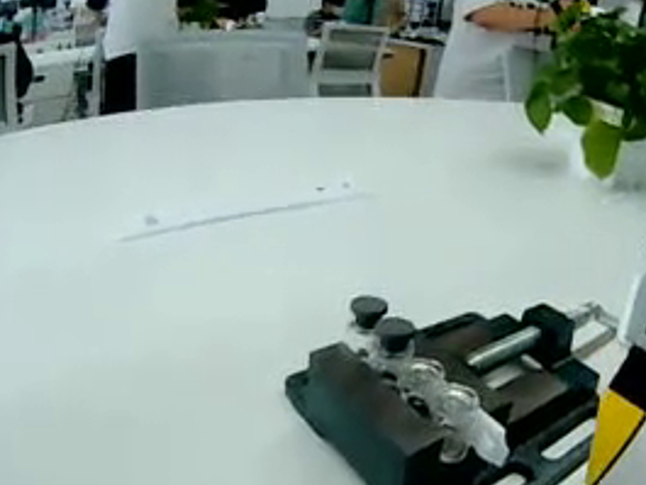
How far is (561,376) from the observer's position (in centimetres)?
25.4

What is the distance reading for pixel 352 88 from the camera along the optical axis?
316.3 centimetres

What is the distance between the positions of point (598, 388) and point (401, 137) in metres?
0.654

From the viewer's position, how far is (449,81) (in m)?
1.622

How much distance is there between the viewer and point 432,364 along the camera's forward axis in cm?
22.1

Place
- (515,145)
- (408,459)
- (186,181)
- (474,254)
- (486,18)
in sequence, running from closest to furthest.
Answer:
(408,459) → (474,254) → (186,181) → (515,145) → (486,18)

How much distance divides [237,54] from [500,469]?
4.277 feet

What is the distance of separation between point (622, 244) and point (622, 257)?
40 millimetres

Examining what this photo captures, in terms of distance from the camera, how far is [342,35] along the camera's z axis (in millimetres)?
2975

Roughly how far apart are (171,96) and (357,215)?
918 millimetres

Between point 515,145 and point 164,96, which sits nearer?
point 515,145

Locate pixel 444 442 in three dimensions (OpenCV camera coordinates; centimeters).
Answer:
(4.8, 8.3, 19.8)

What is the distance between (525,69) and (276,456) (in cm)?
155.7

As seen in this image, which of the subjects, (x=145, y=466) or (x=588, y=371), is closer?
(x=145, y=466)

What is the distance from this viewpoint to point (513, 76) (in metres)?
1.497

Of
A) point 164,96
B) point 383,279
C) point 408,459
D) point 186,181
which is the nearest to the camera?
point 408,459

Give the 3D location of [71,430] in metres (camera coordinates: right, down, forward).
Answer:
(-0.146, 0.092, 0.246)

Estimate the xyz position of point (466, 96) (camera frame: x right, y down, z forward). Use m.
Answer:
(0.444, -0.487, 1.598)

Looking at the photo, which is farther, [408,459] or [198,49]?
[198,49]

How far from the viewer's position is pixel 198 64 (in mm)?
1281

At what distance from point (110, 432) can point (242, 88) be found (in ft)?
3.947

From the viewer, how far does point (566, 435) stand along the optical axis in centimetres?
23.7

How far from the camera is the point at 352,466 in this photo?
22.9cm
